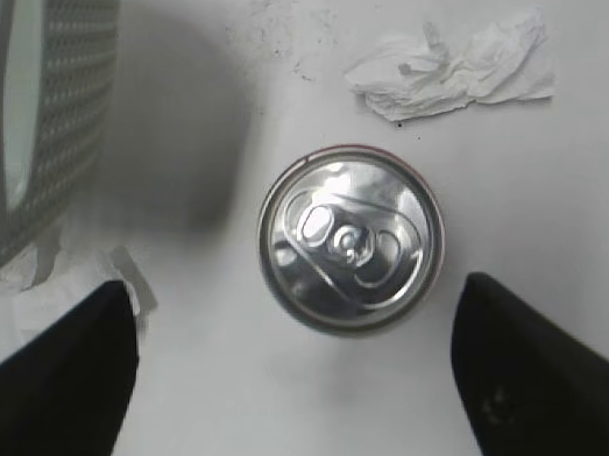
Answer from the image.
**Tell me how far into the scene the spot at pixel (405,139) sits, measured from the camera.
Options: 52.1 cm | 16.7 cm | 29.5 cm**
29.5 cm

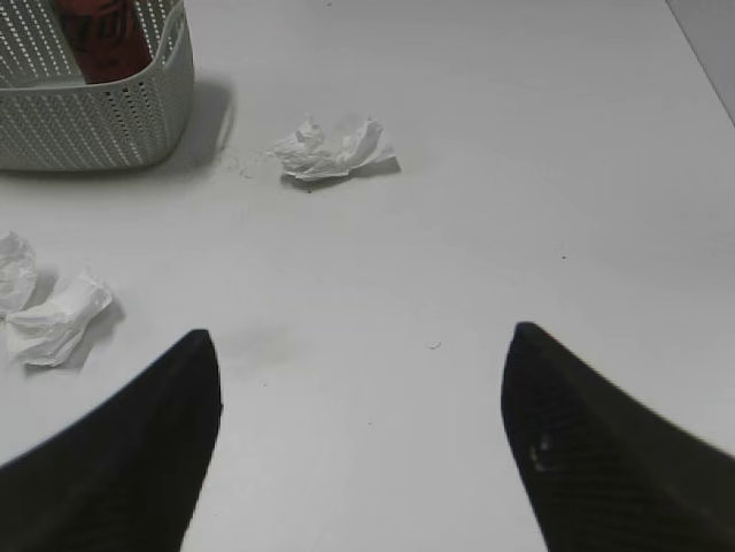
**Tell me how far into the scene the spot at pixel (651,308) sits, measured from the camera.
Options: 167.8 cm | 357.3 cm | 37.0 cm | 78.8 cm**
37.0 cm

